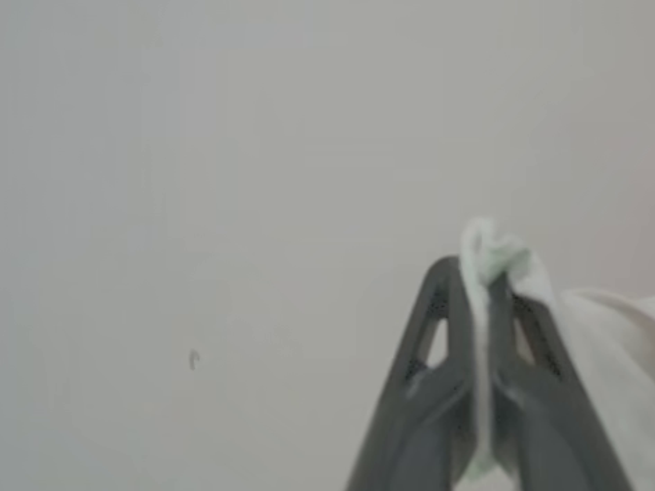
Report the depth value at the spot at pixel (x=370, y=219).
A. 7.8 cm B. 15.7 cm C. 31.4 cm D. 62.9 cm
C. 31.4 cm
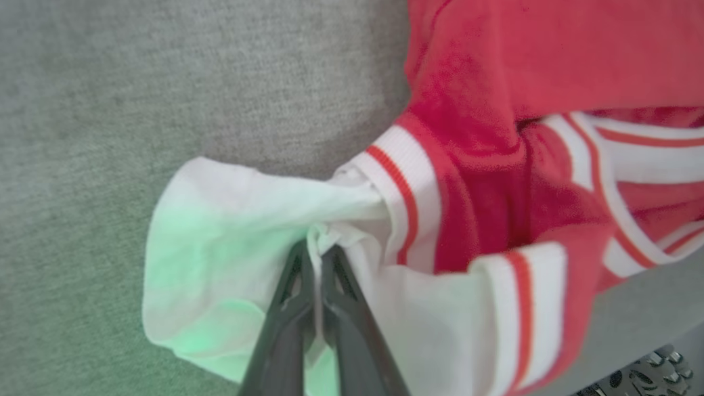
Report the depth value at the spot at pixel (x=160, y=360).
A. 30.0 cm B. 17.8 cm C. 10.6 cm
C. 10.6 cm
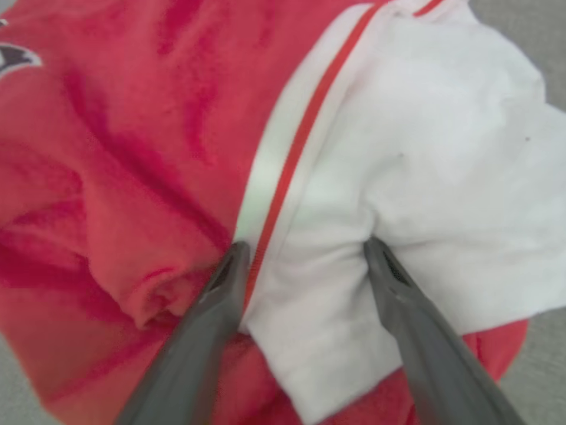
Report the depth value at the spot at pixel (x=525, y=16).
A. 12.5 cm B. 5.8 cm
A. 12.5 cm
